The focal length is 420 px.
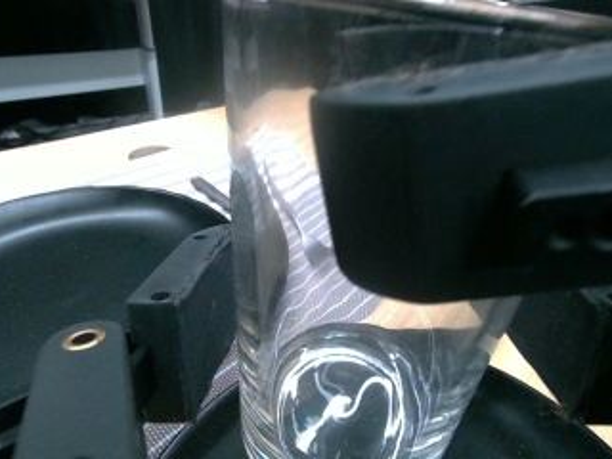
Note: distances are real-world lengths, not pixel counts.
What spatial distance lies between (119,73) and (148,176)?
5.189 feet

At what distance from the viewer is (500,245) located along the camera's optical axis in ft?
0.114

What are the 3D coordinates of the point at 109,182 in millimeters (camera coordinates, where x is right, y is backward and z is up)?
(-179, -390, 43)

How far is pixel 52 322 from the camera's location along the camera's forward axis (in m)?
0.245

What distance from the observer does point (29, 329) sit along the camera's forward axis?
24.0 cm

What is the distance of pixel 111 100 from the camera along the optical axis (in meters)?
2.015

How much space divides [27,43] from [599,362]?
6.638 feet

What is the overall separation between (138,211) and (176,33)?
2009 millimetres

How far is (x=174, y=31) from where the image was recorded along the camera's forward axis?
2.024m

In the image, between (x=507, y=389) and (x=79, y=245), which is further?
(x=79, y=245)

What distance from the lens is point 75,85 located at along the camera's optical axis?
164.7 cm

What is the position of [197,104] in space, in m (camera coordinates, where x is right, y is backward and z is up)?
(-0.584, -2.296, 0.682)

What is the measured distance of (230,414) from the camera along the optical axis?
0.179m

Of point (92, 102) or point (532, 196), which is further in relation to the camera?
point (92, 102)

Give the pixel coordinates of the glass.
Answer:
(352, 287)

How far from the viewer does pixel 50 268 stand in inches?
10.97

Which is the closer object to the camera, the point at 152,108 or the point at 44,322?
the point at 44,322

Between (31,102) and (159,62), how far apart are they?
0.578m
